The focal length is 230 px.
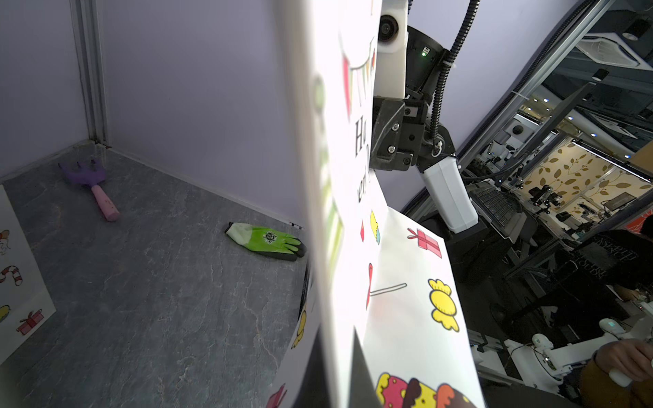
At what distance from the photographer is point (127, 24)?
552 mm

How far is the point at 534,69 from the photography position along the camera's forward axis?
1.787 ft

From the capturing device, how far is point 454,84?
588 mm

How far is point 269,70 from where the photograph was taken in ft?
1.92

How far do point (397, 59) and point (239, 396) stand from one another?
1.837 ft

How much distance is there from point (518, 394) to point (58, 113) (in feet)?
4.67

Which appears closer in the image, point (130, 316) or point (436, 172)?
point (436, 172)

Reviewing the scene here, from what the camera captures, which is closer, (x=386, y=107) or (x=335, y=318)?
(x=335, y=318)

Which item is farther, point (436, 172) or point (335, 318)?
point (436, 172)

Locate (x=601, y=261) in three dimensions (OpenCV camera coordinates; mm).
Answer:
(1945, 381, 1594)

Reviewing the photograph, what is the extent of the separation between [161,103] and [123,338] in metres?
0.54

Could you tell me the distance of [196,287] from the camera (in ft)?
1.74

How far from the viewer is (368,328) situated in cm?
13.2

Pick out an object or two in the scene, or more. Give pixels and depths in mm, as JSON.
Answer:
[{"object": "purple hand rake", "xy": [91, 183], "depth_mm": 575}, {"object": "green glove", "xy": [264, 239], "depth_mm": 693}, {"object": "bag", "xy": [407, 318], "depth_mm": 141}]

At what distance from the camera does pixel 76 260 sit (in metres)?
0.47

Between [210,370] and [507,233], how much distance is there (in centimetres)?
75.8

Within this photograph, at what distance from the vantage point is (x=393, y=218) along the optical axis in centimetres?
21.1

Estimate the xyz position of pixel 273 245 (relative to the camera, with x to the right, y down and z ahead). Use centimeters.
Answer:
(-15.7, 11.6, 69.0)
